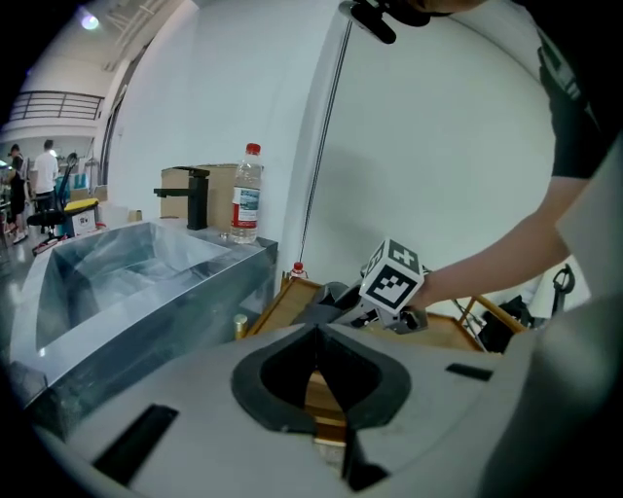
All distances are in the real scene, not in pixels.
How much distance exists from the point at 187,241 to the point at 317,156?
1.657 ft

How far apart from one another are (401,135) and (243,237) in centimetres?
64.1

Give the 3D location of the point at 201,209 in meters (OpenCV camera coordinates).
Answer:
(-0.323, -0.114, 0.354)

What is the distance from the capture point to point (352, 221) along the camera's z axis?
535 mm

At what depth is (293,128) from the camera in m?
0.334

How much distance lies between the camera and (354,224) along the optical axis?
53.6cm

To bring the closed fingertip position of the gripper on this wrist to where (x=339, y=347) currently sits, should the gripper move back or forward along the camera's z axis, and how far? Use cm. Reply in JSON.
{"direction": "back", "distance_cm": 3.5}

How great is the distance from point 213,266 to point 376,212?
523 millimetres

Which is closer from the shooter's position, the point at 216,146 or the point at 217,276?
the point at 217,276

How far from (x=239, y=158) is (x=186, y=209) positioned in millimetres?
289

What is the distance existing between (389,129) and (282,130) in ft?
1.299

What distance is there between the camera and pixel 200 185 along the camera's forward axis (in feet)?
1.076

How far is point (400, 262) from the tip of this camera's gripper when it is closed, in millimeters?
126

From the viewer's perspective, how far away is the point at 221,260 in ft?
0.764

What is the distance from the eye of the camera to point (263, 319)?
0.928 feet

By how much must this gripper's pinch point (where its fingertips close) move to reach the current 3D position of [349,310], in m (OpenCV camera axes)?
(0.057, 0.057, 0.137)

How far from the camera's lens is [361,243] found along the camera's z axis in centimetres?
55.0

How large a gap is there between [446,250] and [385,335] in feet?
1.508

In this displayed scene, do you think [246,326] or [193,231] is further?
[193,231]

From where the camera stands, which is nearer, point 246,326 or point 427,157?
point 246,326

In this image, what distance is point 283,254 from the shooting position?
1.488 feet

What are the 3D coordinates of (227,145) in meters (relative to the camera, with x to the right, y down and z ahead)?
(-0.284, -0.344, 0.383)

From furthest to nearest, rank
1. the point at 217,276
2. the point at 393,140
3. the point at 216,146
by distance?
the point at 393,140, the point at 216,146, the point at 217,276

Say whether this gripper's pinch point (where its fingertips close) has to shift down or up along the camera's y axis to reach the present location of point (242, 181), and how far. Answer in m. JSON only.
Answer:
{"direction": "up", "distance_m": 0.201}

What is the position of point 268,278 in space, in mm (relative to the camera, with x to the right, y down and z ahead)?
(-120, 79, 376)

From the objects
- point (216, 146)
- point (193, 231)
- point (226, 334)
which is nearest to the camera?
point (226, 334)

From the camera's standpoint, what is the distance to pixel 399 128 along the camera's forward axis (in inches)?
16.20
